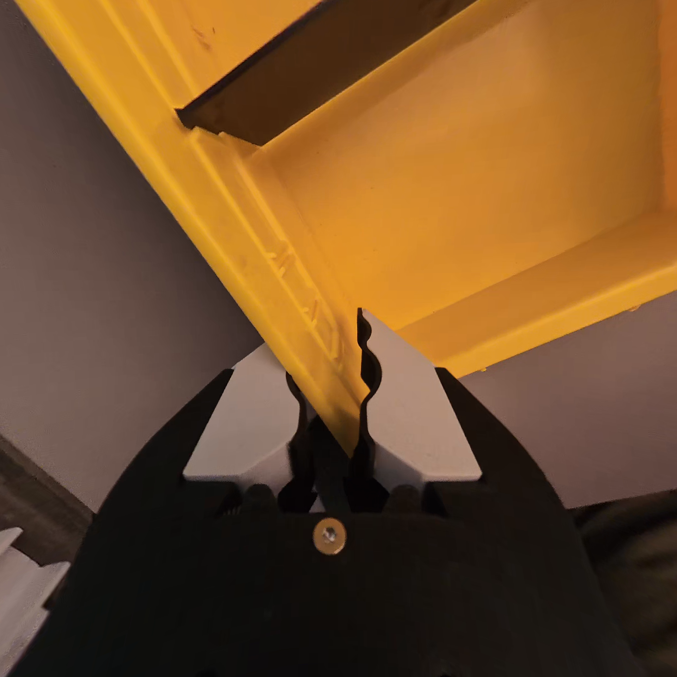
In this image, the depth of point column 272, row 323 is roughly 8.9cm.
In this image, the depth of point column 230, row 276 is roughly 8.2cm.
In this image, the depth of point column 673, row 36 is roughly 13.1cm.
In this image, the depth of point column 219, row 291 is roughly 18.4cm.
